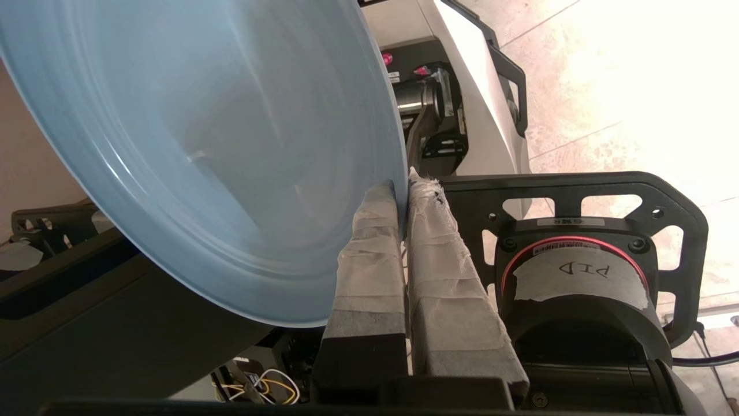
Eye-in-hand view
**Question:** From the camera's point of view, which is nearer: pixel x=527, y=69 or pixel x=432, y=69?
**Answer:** pixel x=432, y=69

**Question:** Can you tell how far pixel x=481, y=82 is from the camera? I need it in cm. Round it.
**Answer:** 82

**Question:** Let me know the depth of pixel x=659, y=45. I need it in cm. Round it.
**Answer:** 87

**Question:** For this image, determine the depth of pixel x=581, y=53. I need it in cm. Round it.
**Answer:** 92

